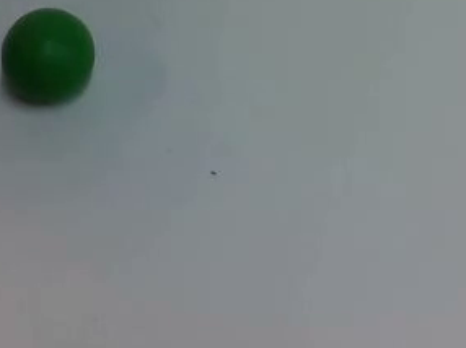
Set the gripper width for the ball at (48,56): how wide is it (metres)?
From the image, the width of the ball at (48,56) is estimated at 0.043 metres.
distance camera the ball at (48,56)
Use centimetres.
The ball at (48,56) appears at a camera distance of 45.3 centimetres.
